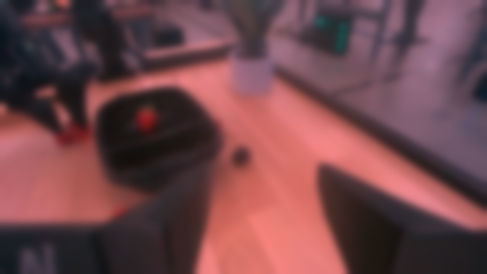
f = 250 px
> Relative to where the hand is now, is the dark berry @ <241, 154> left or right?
Left
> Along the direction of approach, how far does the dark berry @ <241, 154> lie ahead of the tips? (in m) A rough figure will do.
0.22 meters
